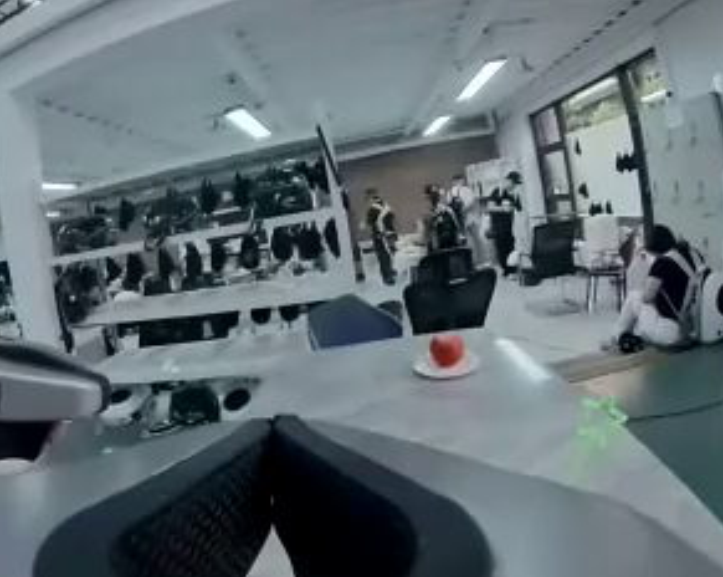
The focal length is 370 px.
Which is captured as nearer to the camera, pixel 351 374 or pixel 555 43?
pixel 351 374

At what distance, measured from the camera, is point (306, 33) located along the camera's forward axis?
2592 mm

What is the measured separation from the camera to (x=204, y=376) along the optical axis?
2177 mm

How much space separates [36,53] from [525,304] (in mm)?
5145

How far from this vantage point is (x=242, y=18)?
5.695 ft

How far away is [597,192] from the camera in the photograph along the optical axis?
497.1 cm

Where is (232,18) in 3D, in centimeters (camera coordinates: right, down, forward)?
(-67.5, -153.1, 170.9)

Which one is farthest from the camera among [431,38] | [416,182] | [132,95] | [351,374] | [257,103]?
[416,182]

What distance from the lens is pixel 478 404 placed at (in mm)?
746

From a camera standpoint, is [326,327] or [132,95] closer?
[326,327]

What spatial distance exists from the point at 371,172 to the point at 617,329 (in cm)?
351.3

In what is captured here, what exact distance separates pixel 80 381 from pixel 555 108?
6143 millimetres

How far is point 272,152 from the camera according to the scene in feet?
6.75

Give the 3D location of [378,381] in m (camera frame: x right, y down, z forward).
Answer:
(0.044, 0.221, 0.907)

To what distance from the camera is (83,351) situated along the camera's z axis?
251.1 cm

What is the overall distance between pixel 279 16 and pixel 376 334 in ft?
7.70

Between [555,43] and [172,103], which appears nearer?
[172,103]

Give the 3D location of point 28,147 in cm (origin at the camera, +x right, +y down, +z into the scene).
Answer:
(-220.3, -90.6, 177.0)

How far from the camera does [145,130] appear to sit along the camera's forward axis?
3.72m

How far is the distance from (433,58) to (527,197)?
8.426 ft

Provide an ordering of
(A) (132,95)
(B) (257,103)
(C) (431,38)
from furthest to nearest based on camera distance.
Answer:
(B) (257,103), (C) (431,38), (A) (132,95)

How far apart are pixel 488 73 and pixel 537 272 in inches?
82.67

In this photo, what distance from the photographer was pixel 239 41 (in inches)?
93.83
